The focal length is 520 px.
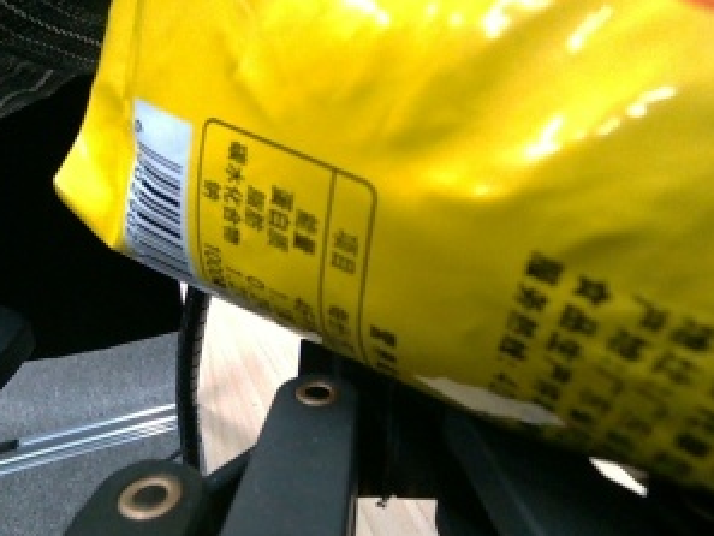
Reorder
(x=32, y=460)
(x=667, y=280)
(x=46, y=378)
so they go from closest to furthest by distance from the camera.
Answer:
1. (x=667, y=280)
2. (x=32, y=460)
3. (x=46, y=378)

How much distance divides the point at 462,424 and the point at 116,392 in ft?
4.429

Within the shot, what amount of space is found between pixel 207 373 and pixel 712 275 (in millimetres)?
285

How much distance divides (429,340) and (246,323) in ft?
0.964

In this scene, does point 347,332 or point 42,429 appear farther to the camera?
point 42,429

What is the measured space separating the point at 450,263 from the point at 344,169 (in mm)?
15

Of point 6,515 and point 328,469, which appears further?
point 6,515

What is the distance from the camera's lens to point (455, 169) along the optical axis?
5.2cm

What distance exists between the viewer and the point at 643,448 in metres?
0.056

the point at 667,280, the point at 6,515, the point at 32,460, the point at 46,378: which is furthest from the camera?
the point at 46,378

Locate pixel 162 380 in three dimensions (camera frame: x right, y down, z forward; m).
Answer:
(-0.484, 0.281, 1.265)

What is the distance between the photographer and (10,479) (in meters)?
1.022

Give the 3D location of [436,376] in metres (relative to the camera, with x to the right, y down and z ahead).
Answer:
(0.010, 0.013, 0.065)

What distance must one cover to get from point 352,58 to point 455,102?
1.2 cm

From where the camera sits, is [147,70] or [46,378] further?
[46,378]

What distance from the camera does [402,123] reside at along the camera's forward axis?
0.054 m

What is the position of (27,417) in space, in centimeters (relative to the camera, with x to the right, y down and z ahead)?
(-77.3, 35.0, 116.9)

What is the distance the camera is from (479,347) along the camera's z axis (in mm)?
58

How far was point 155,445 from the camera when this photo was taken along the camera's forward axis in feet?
3.635

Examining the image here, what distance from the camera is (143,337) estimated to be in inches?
44.72

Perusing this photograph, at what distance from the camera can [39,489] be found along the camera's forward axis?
1.005m

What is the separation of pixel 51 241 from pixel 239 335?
31.34 inches

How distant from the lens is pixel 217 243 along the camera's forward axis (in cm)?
6.9
